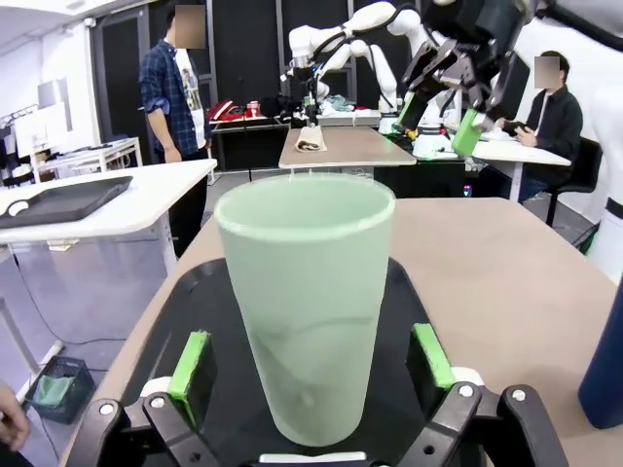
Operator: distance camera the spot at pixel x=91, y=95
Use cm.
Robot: About 400 centimeters from the camera.
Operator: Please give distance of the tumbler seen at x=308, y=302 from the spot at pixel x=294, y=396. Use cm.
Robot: Best guess: 7 centimeters.
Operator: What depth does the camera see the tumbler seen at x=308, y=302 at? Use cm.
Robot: About 15 centimeters.
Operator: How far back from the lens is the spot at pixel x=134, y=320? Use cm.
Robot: 180 centimeters.
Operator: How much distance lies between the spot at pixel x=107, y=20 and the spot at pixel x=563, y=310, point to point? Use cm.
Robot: Roughly 560 centimeters.
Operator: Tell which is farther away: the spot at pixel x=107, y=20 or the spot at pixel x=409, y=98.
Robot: Probably the spot at pixel x=107, y=20.
